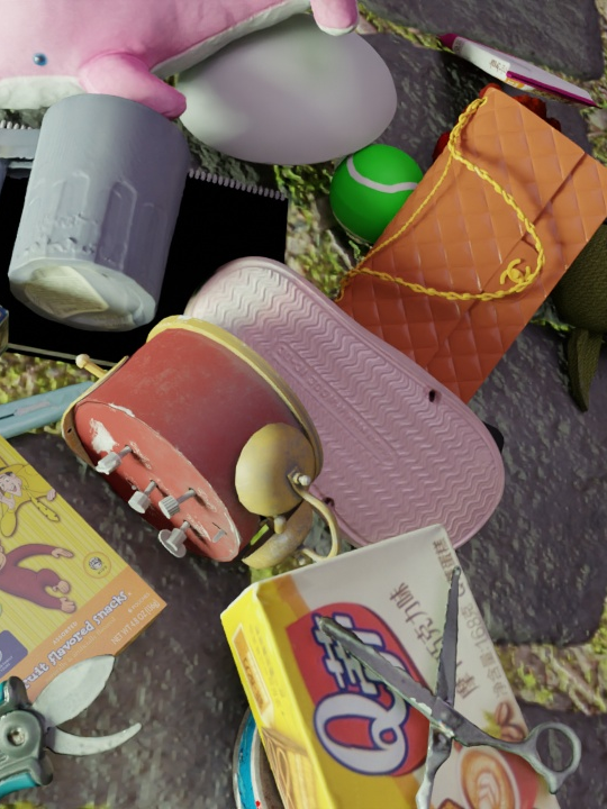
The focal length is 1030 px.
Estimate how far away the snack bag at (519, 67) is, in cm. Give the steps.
Endpoints: (440, 43), (599, 106)
Actual span ≈ 12.5 cm
Span in the image = √((599 − 440)² + (106 − 43)²) = 171 px
Depth = focal length × actual span / span in the image = 1030 × 12.5 / 171 = 75.3 cm
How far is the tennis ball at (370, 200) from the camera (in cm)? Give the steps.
Endpoints: (403, 151), (344, 230)
Actual span ≈ 6.6 cm
Span in the image = √((403 − 344)² + (230 − 151)²) = 99 px
Depth = focal length × actual span / span in the image = 1030 × 6.6 / 99 = 68.7 cm
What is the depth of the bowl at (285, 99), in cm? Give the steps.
Endpoints: (175, 86), (395, 86)
Actual span ≈ 14.6 cm
Span in the image = 395 − 175 = 220 px
Depth = focal length × actual span / span in the image = 1030 × 14.6 / 220 = 68.4 cm
